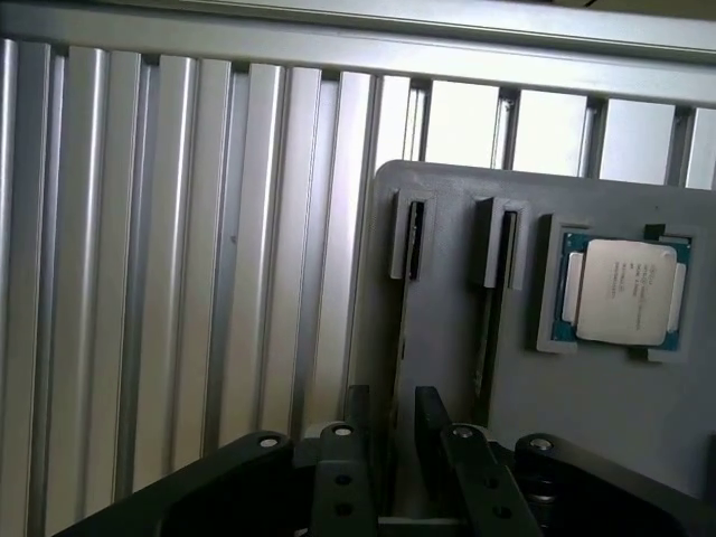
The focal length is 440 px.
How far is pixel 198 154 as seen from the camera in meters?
0.198

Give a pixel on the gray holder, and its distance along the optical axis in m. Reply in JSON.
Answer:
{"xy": [448, 382], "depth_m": 0.195}

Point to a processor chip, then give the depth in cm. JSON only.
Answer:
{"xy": [625, 291], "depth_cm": 17.8}

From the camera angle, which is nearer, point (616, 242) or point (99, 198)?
point (616, 242)

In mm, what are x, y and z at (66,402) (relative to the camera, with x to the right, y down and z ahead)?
(-135, 60, 203)

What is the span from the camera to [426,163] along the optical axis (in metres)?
0.190

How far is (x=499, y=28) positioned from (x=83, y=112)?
0.190 metres

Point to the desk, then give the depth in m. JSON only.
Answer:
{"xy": [169, 291], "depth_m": 0.201}

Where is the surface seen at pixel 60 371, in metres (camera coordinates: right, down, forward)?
(-0.137, 0.046, 0.202)

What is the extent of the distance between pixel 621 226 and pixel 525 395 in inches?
3.35

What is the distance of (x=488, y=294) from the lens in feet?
0.604

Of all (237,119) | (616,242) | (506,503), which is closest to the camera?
(506,503)

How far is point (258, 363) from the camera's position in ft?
0.668

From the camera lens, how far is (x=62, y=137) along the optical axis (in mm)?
198

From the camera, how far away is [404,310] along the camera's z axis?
0.607 ft

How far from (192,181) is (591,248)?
0.570ft

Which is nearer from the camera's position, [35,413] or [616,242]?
[616,242]

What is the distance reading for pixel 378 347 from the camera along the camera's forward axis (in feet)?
0.646

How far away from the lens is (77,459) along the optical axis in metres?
0.204

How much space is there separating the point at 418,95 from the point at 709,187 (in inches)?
5.46
